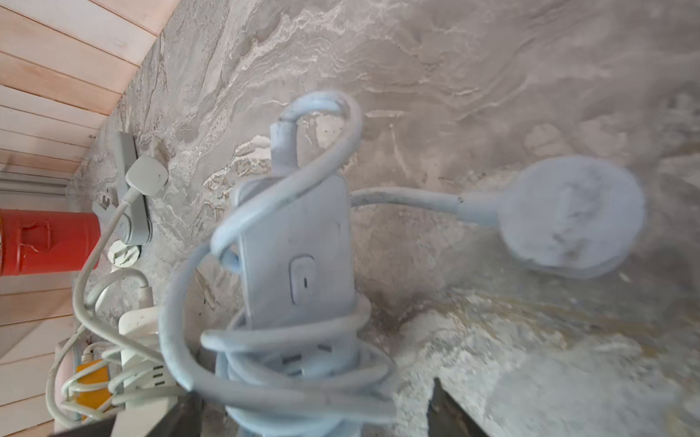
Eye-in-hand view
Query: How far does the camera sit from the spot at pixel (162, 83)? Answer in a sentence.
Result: The distance between the camera and the spot at pixel (162, 83) comes out to 0.342 m.
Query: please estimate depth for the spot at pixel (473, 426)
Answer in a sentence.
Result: The range from the camera to the spot at pixel (473, 426) is 0.077 m.
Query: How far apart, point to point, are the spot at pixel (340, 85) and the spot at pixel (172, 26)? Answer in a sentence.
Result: The distance from the spot at pixel (340, 85) to the spot at pixel (172, 26) is 0.261 m.
